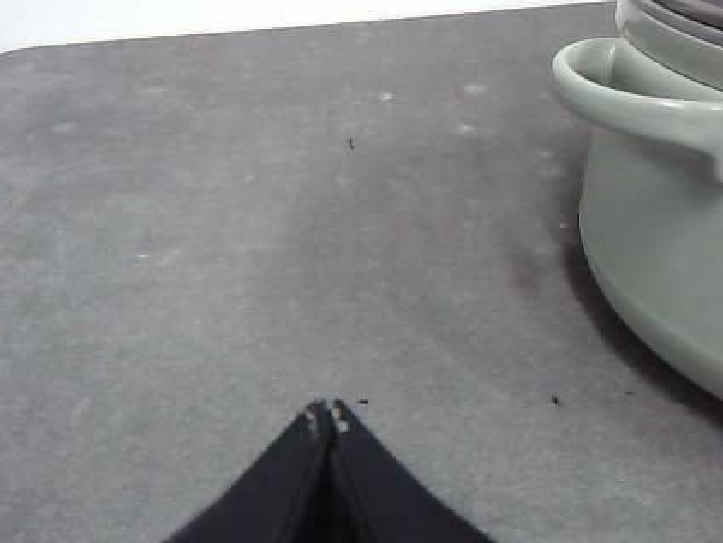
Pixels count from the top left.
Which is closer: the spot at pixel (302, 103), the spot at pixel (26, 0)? The spot at pixel (302, 103).
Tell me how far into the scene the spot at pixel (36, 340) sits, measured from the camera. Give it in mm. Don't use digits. Three hundred forty-nine millimetres.
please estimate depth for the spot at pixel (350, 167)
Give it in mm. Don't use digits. Four hundred eighty-one millimetres.
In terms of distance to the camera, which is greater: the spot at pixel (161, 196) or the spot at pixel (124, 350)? The spot at pixel (161, 196).
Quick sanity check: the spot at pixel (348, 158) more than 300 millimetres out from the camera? Yes.
